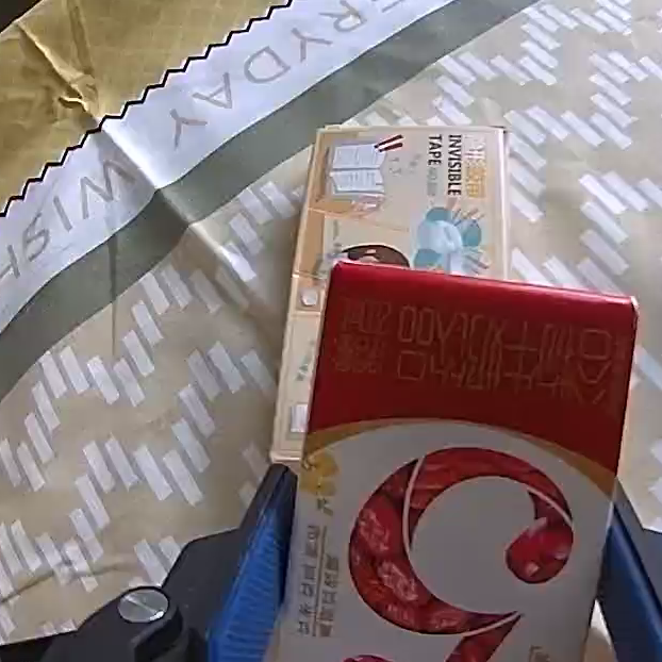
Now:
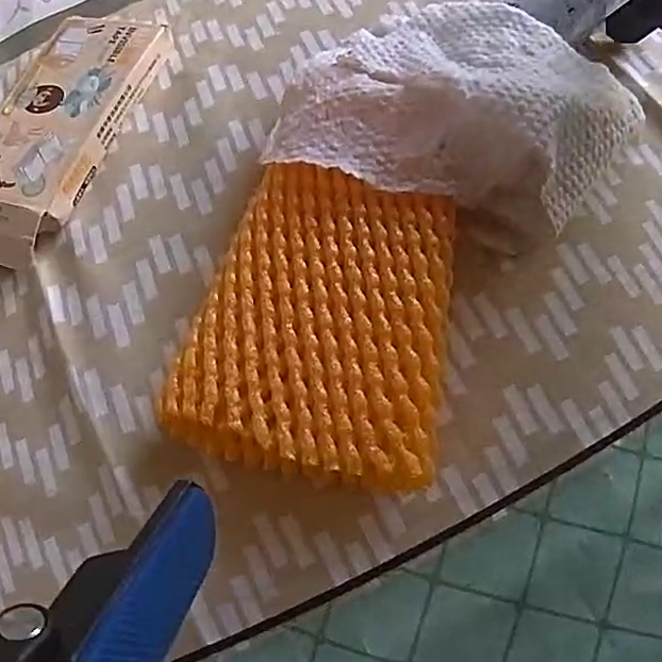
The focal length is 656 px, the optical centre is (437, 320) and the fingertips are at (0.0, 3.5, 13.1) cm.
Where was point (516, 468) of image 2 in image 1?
out of view
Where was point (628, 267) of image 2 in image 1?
out of view
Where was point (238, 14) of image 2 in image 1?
[564, 96]
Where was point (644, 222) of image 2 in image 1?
out of view
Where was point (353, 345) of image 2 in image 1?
out of view
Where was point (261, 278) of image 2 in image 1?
out of view
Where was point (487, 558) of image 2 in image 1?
out of view
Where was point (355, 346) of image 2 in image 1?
out of view
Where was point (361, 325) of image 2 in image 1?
out of view
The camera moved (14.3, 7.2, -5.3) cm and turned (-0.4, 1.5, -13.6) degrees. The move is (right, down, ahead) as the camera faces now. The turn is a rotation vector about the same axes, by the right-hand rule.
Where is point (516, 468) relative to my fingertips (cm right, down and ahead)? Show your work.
Match in image 1: out of view, so can't triangulate
Depth ≈ 19.0 cm
Right of the camera ≈ 2.4 cm
Down from the camera ≈ 4.4 cm
From the fingertips = (right, down, depth) − fingertips = (2.4, 4.4, 19.0) − (0.0, 3.5, 13.1) = (2.4, 0.9, 5.9) cm
Between the fingers? no
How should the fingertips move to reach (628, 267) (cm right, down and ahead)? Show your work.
Match in image 1: out of view, so can't triangulate
Depth ≈ 22.0 cm
Right of the camera ≈ 6.6 cm
Down from the camera ≈ -1.8 cm
From the fingertips = (right, down, depth) − fingertips = (6.6, -1.8, 22.0) − (0.0, 3.5, 13.1) = (6.6, -5.3, 8.9) cm
Between the fingers? no
